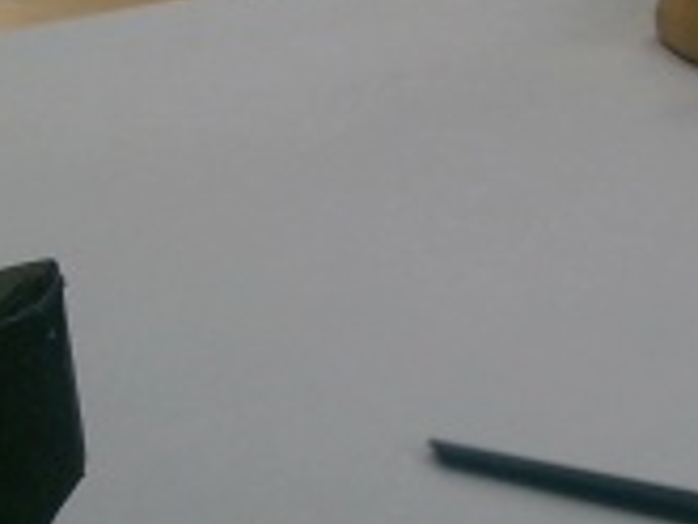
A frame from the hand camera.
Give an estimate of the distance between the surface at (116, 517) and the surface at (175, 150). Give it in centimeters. ~16.2 centimeters.
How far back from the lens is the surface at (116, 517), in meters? ~0.202 meters.
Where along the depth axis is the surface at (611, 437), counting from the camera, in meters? ~0.224 meters.
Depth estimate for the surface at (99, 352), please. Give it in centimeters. ~24.5 centimeters.
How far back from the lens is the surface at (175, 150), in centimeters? ~33.3 centimeters.
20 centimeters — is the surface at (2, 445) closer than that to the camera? Yes.
